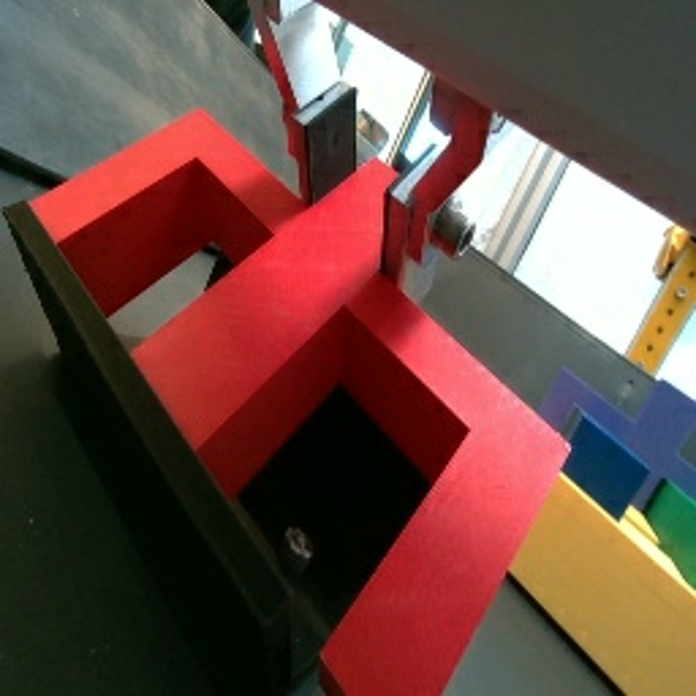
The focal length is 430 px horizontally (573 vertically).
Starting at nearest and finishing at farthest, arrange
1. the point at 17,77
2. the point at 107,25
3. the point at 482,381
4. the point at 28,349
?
the point at 482,381 → the point at 28,349 → the point at 17,77 → the point at 107,25

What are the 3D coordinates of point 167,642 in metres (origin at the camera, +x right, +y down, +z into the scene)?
(-0.039, 0.050, 0.096)

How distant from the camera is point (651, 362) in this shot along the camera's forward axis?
0.520m

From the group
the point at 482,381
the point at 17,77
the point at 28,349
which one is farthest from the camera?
the point at 17,77

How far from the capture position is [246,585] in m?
0.070

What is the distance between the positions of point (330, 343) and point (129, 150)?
9.3 cm

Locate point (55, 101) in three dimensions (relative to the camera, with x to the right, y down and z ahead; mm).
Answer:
(-180, -116, 266)

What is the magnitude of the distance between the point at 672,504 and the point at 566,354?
0.809 feet

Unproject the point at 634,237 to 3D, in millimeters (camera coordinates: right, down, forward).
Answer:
(402, -112, 574)

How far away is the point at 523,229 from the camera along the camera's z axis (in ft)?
1.990

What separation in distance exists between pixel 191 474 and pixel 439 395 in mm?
61

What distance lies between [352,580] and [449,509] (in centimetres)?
6.1

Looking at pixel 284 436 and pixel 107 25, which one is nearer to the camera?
pixel 284 436

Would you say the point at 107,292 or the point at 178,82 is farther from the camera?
the point at 178,82

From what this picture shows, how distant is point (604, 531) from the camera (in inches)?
8.47

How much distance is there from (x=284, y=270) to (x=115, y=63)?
0.280 metres

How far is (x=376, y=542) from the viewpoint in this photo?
0.145m

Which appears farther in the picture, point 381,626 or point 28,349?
point 28,349

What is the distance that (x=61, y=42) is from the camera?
0.910 ft

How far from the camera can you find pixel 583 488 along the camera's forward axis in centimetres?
23.3

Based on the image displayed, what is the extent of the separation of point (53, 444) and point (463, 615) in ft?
0.370

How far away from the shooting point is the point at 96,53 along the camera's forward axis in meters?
0.301

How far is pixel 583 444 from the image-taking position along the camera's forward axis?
0.234 metres
